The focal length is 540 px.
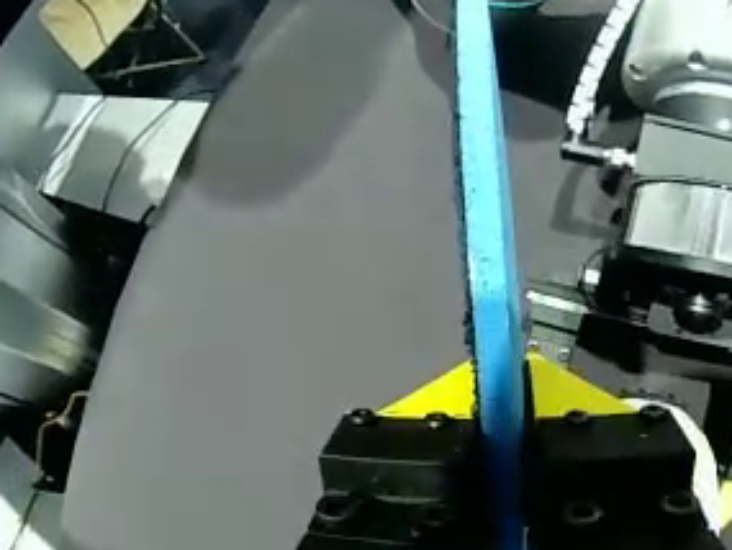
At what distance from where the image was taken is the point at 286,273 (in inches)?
14.14

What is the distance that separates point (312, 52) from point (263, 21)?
85mm

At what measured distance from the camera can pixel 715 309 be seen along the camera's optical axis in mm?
176

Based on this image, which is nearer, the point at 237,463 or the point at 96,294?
the point at 237,463

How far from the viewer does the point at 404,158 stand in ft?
1.18

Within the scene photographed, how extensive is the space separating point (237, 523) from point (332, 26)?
0.39m

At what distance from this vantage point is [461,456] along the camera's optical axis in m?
0.08

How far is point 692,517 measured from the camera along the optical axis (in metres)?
0.06

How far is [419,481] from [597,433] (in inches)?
1.15

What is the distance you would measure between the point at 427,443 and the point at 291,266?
280mm

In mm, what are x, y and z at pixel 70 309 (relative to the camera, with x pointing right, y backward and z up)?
(-410, -673, -66)

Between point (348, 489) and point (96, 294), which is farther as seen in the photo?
point (96, 294)

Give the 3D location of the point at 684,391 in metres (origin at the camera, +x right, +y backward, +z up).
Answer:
(0.160, -0.247, -0.069)

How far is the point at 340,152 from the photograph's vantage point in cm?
37.9

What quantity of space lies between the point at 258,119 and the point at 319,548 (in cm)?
39.0

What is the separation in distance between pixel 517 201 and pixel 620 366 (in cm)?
11.8

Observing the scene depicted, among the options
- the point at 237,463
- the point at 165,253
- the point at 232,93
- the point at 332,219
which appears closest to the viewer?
the point at 237,463

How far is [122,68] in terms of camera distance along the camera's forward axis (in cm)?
157.2

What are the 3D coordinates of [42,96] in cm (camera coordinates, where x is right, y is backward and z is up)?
(-69.9, -95.2, 31.3)

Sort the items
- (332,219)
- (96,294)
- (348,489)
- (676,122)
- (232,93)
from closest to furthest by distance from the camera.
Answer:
1. (348,489)
2. (676,122)
3. (332,219)
4. (232,93)
5. (96,294)

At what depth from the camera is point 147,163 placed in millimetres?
791

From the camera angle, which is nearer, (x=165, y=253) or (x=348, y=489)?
(x=348, y=489)

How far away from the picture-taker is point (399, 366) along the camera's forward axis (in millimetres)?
311
